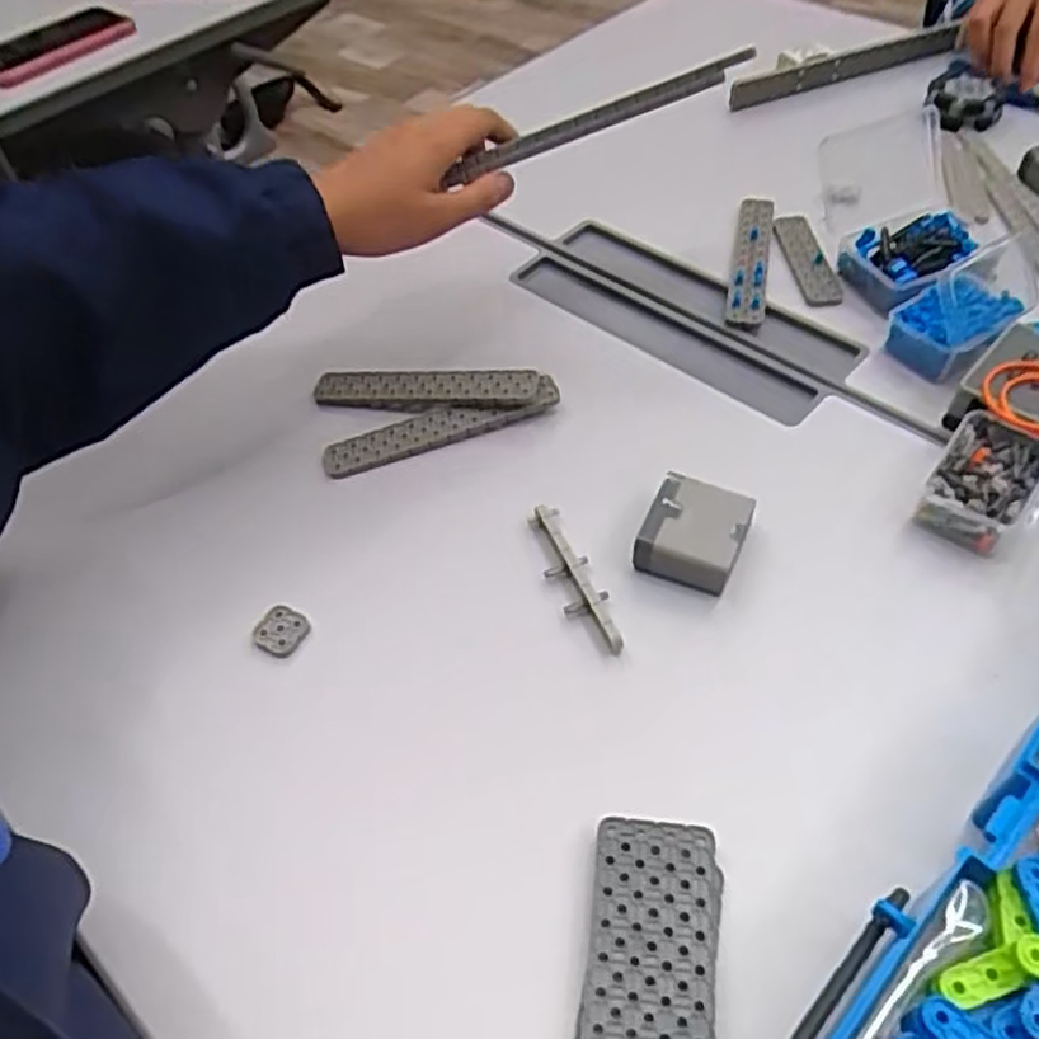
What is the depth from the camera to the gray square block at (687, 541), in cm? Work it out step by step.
Opposite edges: (708, 483), (675, 583)
Physical span parallel to the image plane ≈ 5.8 cm
Span in pixels = √((708 − 675)² + (583 − 483)²) = 105 px
Focal length ≈ 870 px
Distance from the camera = focal length × physical span / span in pixels = 870 × 5.8 / 105 = 48.1 cm
